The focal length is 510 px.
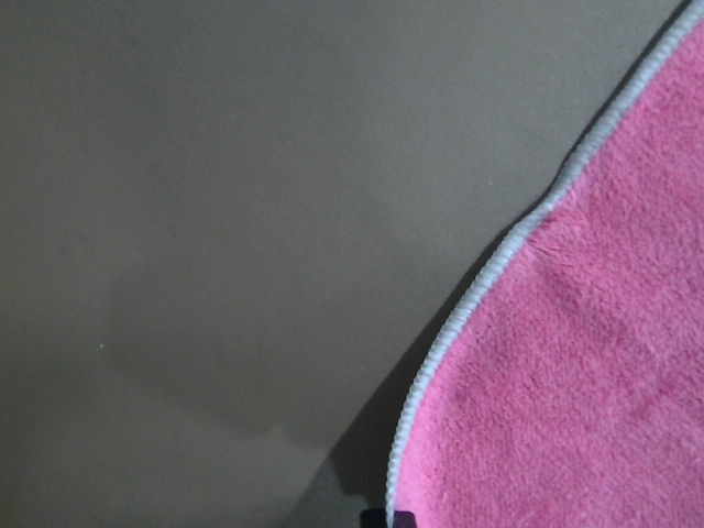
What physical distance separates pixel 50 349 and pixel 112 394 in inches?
1.02

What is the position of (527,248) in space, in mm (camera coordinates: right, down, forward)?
(59, -6, 172)

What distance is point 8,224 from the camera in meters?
0.17

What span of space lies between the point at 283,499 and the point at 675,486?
0.14 metres

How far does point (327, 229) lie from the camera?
0.571 feet

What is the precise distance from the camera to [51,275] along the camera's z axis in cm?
17.2

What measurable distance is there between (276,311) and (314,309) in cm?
1.3

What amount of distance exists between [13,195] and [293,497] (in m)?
0.14

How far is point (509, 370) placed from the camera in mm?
174

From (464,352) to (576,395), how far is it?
0.04m

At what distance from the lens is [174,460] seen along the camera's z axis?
0.17 m

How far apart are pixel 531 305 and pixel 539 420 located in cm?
4.0

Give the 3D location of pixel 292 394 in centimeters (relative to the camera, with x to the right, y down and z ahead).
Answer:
(-2.1, 4.4, 17.5)

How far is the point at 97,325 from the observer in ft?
0.57

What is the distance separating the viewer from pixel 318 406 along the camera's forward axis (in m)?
0.17

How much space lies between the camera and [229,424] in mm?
175

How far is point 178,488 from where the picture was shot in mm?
175

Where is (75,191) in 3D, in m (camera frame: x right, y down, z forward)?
(-0.093, -0.025, 0.172)
